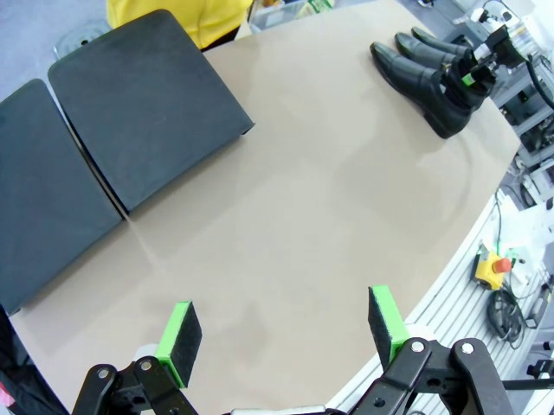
**Question:** The stand seen at 147,104 is how far from the spot at pixel 109,115?
**Answer:** 0.054m.

**Question:** The spot at pixel 415,314 is how far from the spot at pixel 209,118?
**Answer:** 0.575m.

**Question:** The spot at pixel 280,75 is how far from the spot at pixel 248,328?
**Answer:** 0.445m.

